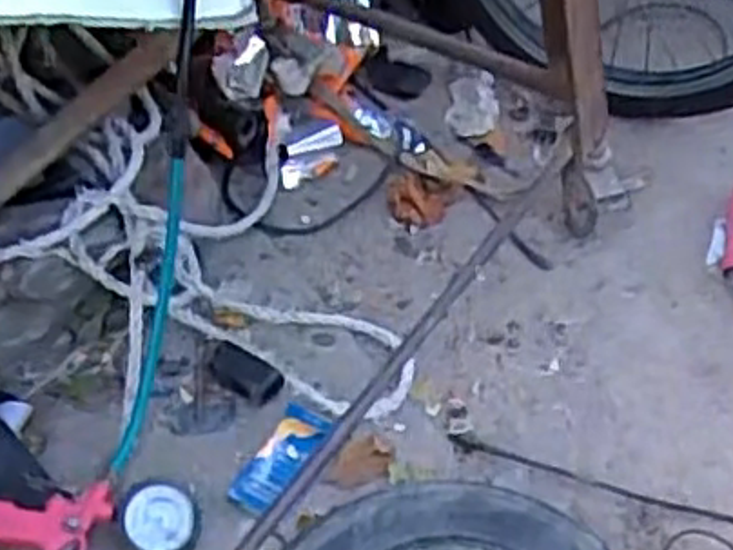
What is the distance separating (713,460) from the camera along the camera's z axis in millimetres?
960

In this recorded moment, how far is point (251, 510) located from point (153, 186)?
1.080 feet

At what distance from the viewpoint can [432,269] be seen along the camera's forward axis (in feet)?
3.58

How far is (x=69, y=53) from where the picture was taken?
41.05 inches

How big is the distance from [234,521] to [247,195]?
357mm

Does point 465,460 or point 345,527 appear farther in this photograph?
point 465,460

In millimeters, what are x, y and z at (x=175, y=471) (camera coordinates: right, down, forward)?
(-165, 170, 947)

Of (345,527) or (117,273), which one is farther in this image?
(117,273)

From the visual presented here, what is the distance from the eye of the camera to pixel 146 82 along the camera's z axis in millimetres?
1061

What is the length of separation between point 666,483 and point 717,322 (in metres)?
0.20

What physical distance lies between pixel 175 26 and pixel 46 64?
0.24m

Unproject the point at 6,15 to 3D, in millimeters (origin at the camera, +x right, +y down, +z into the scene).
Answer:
(-260, -188, 816)

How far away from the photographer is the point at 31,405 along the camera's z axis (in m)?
0.95

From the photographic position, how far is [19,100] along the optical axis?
3.323 ft

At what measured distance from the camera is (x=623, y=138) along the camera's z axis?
3.970 feet

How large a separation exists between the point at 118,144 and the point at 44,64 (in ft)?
0.38

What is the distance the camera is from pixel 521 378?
3.297 ft

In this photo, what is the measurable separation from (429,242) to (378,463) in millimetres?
263

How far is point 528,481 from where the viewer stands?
931 millimetres

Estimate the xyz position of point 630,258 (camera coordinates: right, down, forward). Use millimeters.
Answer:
(266, -16, 1081)
